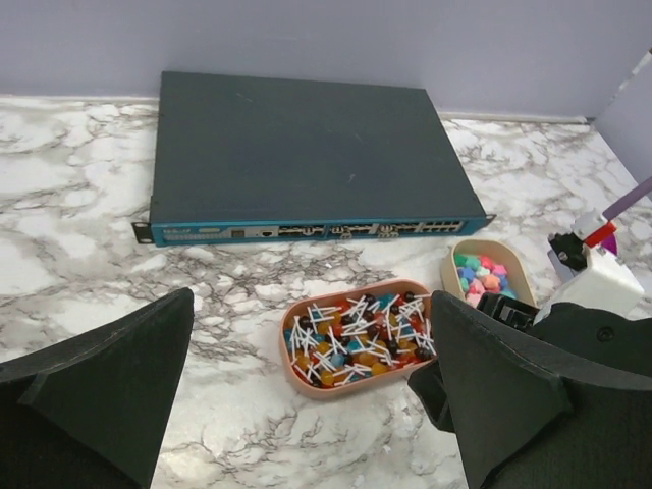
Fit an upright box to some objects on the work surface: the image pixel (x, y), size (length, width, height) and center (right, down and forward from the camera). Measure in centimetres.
1. black network switch: [238, 159]; [44.5, 28.5, 4.4]; [-1.8, -13.1, 59.4] cm

